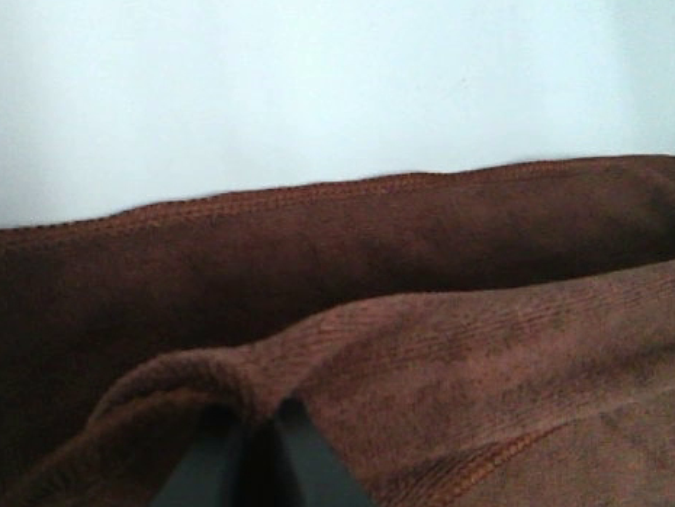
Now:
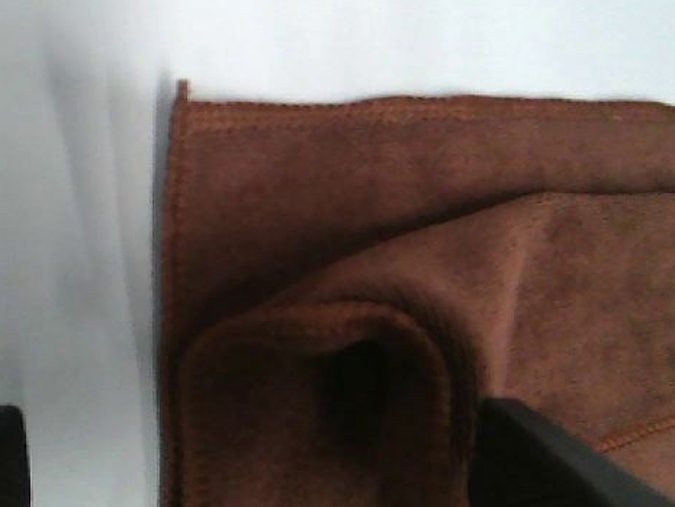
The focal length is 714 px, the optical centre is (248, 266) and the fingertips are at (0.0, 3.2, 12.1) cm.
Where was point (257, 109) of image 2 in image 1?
[10, 235]
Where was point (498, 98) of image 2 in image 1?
[260, 190]
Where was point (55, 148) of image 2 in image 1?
out of view
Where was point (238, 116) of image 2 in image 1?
out of view
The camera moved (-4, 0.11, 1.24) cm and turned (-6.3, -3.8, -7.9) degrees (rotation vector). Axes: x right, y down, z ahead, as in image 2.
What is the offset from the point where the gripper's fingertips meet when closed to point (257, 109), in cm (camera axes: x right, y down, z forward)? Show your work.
In image 1: (10, 235)
Lens distortion: small
Corrected for the turn = (10, 235) rotated by (6.3, 3.8, 7.9) degrees = (71, 128)
Disparity in x = 71 − 257 = -186 px
Pixels from centre = 71 − 248 = -177 px
Depth = (focal length × move right − pixels from centre × move ahead) / disparity = (714 × (-4) − (-177) × 1.24) / (-186) = (-2856 − (-219.48)) / (-186) = -2636.52 / (-186) = 14.2 cm
Right of the camera = (x − centre x) × depth / focal length = (257 − 248) × 14.2 / 714 = 0.2 cm
Down from the camera = (y − centre y) × depth / focal length = (109 − 266) × 14.2 / 714 = -3.1 cm
From the fingertips = (right, down, depth) − fingertips = (0.2, -3.1, 14.2) − (0.0, 3.2, 12.1) = (0.2, -6.3, 2.1) cm
Would the fingertips close on that exact spot? no
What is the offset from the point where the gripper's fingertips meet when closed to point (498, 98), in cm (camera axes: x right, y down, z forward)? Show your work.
In image 1: (260, 190)
Lens distortion: small
Corrected for the turn = (260, 190) rotated by (6.3, 3.8, 7.9) degrees = (324, 115)
Disparity in x = 324 − 498 = -174 px
Pixels from centre = 324 − 248 = 76 px
Depth = (focal length × move right − pixels from centre × move ahead) / disparity = (714 × (-4) − 76 × 1.24) / (-174) = (-2856 − 94.24) / (-174) = -2950.24 / (-174) = 17.0 cm
Right of the camera = (x − centre x) × depth / focal length = (498 − 248) × 17.0 / 714 = 6.0 cm
Down from the camera = (y − centre y) × depth / focal length = (98 − 266) × 17.0 / 714 = -4.0 cm
From the fingertips = (right, down, depth) − fingertips = (6.0, -4.0, 17.0) − (0.0, 3.2, 12.1) = (6.0, -7.2, 4.9) cm
Would the fingertips close on that exact spot? no
